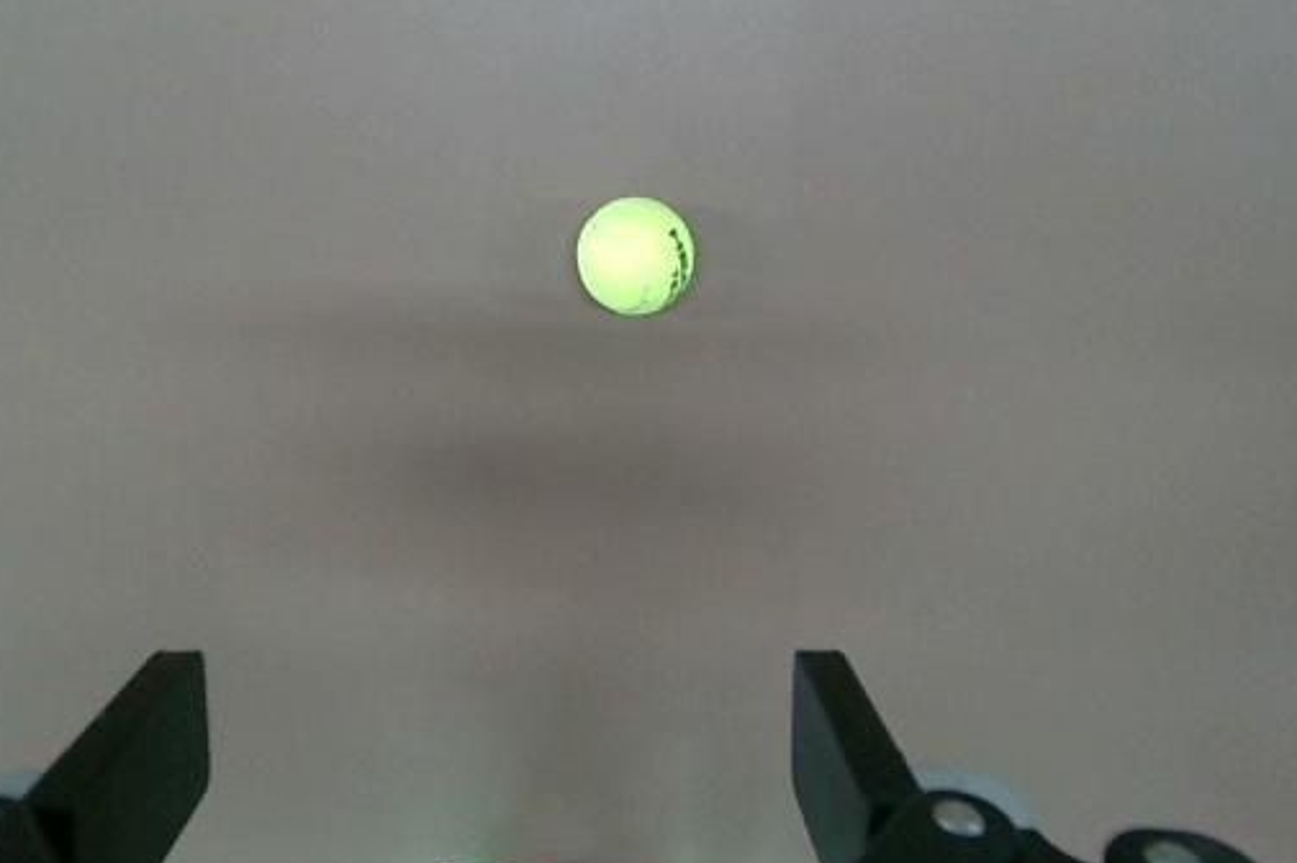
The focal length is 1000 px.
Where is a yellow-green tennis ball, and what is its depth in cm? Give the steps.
Location: (635, 252)
Opposite edges: (594, 214), (676, 296)
Apparent span = sqrt((676 - 594)^2 + (296 - 214)^2) = 116 px
Real span: about 6.4 cm
Distance from the camera = focal length * real span / apparent span = 1000 * 6.4 / 116 = 55.2 cm
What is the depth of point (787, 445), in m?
0.615
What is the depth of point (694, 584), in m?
0.636
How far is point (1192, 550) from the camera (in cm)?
61.8
